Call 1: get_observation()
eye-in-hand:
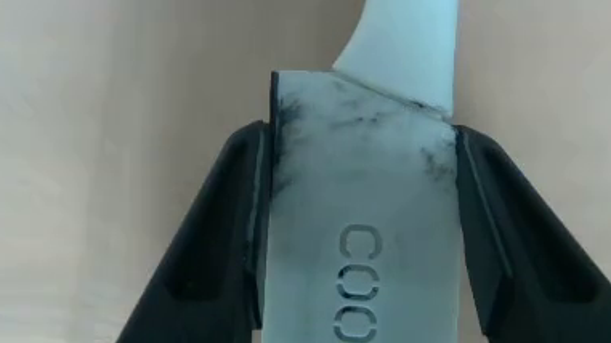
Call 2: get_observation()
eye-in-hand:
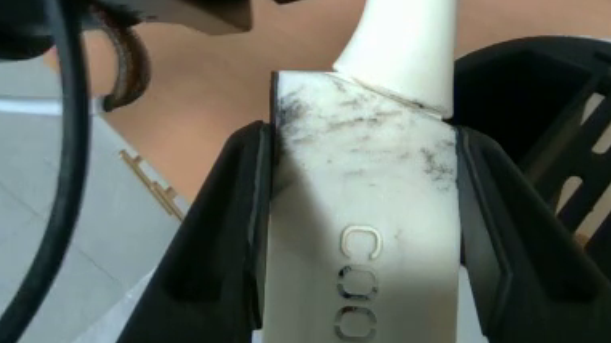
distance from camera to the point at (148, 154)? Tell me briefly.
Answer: Somewhere near 59.2 centimeters.
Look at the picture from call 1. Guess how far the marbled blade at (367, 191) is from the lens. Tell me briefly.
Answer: The depth is 12.5 centimeters.
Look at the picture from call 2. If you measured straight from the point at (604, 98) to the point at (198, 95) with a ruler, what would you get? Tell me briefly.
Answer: approx 48.5 centimeters
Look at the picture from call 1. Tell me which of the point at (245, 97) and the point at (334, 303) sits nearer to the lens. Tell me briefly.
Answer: The point at (334, 303) sits closer.
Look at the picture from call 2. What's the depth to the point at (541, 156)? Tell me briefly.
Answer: I'd say 23.6 centimeters.
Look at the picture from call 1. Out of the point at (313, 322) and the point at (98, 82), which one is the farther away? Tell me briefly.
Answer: The point at (98, 82), it's more distant.
